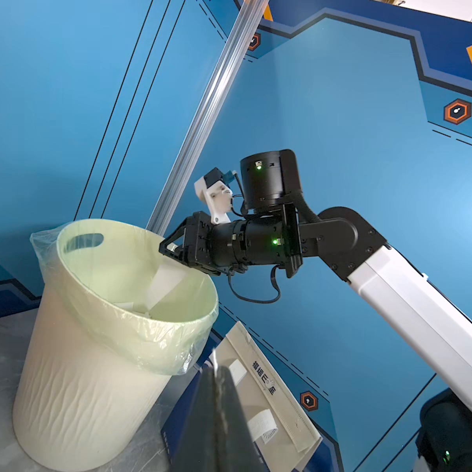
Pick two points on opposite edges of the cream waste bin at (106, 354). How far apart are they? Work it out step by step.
Actual size ≈ 23.4 cm
Edge pixels: (31, 340), (196, 357)
Size in the image = sqrt((196 - 31)^2 + (357 - 340)^2) = 166 px
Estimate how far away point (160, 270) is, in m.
0.56
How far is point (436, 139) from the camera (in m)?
0.55
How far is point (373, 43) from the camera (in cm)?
59.2
